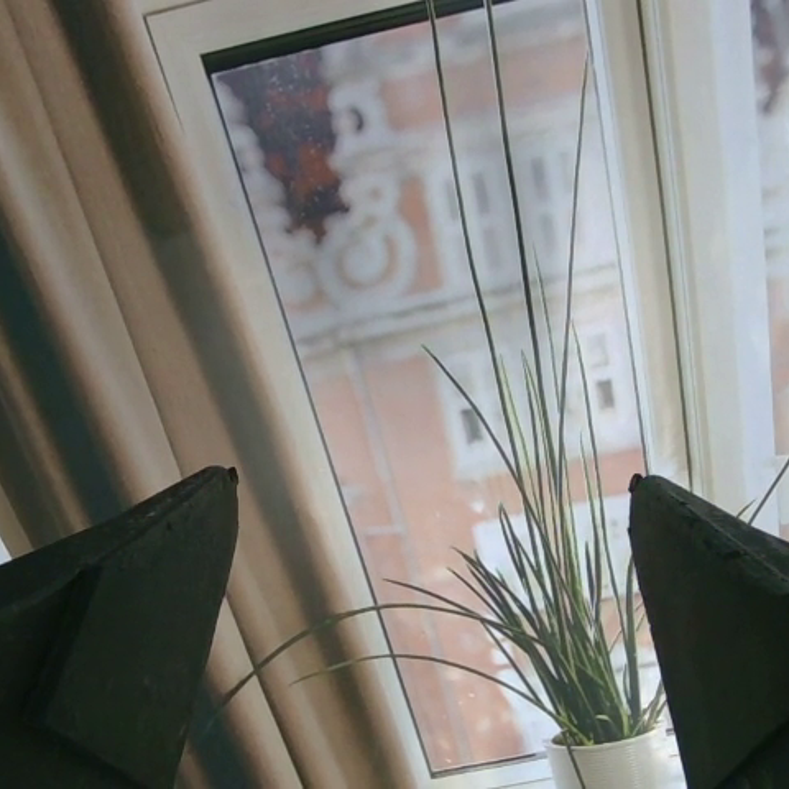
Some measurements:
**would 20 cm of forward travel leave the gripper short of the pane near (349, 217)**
no

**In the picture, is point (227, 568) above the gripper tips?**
No.

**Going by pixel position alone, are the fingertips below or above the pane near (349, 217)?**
In the image, the fingertips are below the pane near (349, 217).

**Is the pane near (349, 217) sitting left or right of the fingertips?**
For the pane near (349, 217), it's left.

